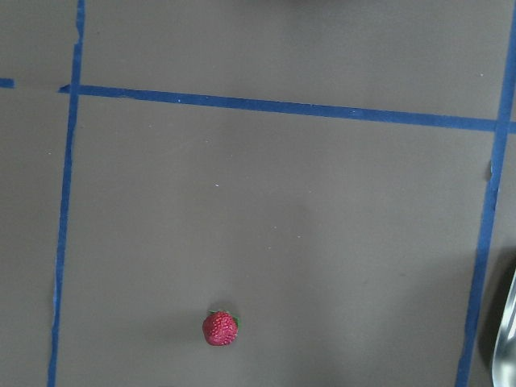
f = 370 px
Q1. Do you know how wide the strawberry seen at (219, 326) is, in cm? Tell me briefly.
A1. The strawberry seen at (219, 326) is approximately 3.3 centimeters in width.

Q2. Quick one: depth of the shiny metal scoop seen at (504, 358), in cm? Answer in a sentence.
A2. The distance between the lens and the shiny metal scoop seen at (504, 358) is 30.6 centimeters.

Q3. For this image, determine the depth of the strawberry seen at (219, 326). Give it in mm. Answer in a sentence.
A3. The strawberry seen at (219, 326) lies at roughly 338 millimeters from the camera.

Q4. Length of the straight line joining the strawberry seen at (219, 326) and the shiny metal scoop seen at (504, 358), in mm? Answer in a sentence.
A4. The real-world distance between the strawberry seen at (219, 326) and the shiny metal scoop seen at (504, 358) is approximately 241 millimeters.

